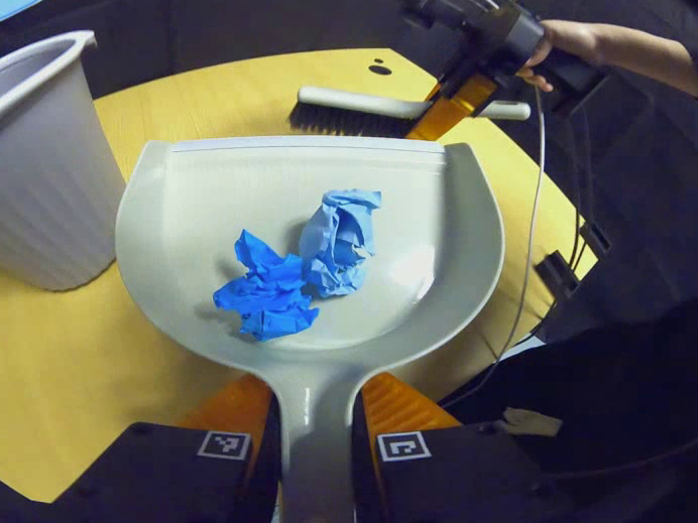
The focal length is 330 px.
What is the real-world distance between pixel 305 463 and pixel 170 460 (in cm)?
4.7

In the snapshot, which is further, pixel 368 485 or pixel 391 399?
pixel 391 399

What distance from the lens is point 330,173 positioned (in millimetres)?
150

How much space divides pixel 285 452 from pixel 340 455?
18 mm

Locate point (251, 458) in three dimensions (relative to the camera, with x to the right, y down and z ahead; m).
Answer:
(-0.023, 0.057, 0.065)

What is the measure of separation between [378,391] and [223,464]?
0.064m

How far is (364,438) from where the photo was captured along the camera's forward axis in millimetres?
84

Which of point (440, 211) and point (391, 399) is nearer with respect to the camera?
point (391, 399)

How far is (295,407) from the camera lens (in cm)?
10.0

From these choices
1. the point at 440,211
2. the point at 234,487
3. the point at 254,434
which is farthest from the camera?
the point at 440,211

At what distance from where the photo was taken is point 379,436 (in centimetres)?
7.5

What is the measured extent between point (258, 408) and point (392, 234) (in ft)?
0.339

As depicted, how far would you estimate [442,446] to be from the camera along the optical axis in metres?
0.069

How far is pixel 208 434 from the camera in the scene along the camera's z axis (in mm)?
69

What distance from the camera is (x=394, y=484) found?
0.056 metres

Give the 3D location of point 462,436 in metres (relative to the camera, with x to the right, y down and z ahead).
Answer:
(0.032, 0.054, 0.072)

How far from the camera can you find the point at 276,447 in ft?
0.281
